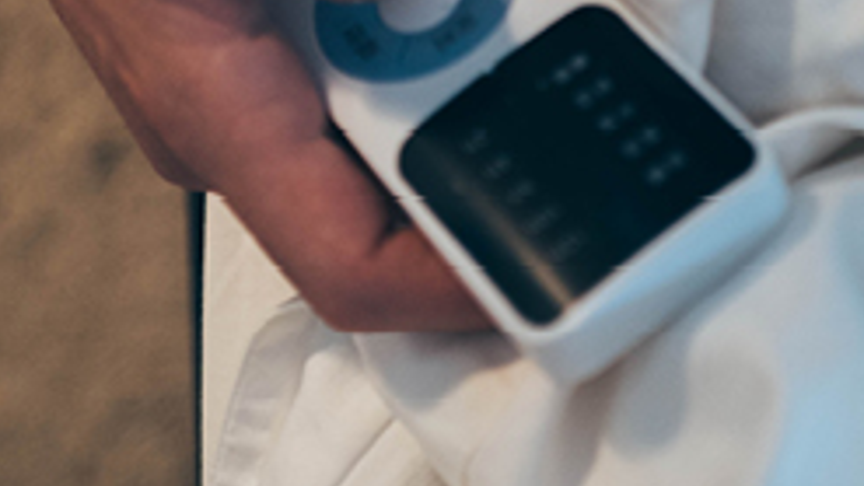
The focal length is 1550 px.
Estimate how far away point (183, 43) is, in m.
0.348
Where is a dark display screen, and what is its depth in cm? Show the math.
Location: (571, 159)
Edge pixels: (442, 218), (704, 99)
Size in pixels = √((704 − 442)² + (218 − 99)²) = 288 px
True size ≈ 5.7 cm
Depth = focal length × true size / size in pixels = 1550 × 5.7 / 288 = 30.7 cm
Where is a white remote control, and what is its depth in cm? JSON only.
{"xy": [529, 120], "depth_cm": 31.3}
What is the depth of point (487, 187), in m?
0.310
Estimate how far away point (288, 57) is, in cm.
34.1
